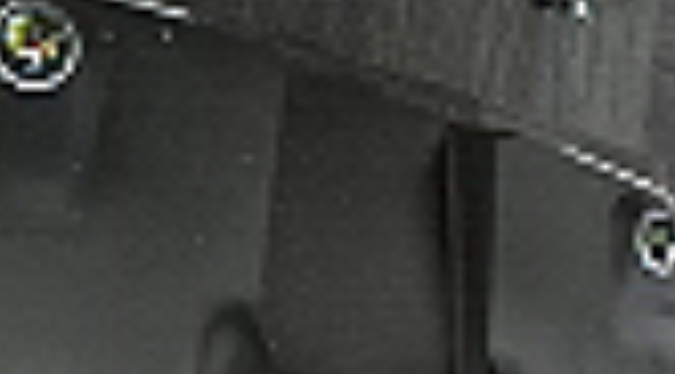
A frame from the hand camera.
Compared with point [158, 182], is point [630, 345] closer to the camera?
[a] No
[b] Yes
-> [a]
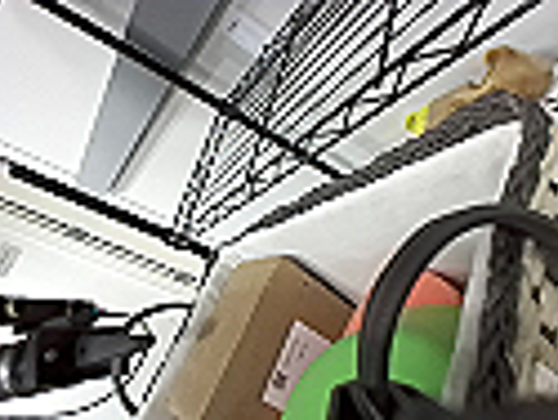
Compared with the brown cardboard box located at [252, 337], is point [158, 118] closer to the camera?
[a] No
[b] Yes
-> [a]
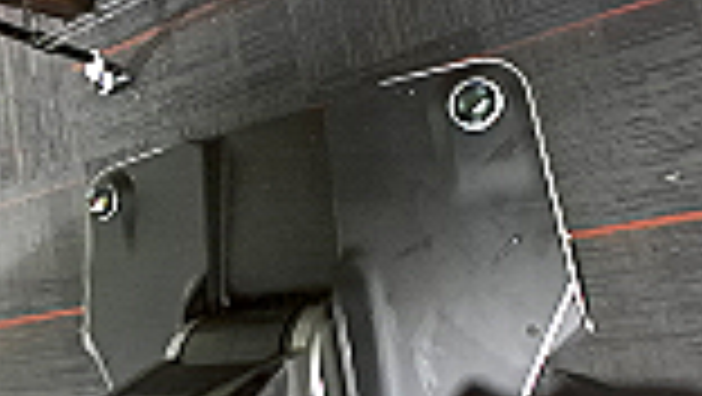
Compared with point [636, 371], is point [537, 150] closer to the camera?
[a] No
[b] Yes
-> [b]
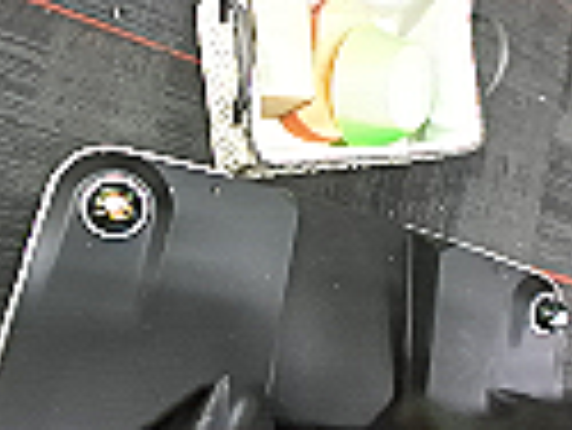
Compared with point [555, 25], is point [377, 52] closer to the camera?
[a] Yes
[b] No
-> [a]
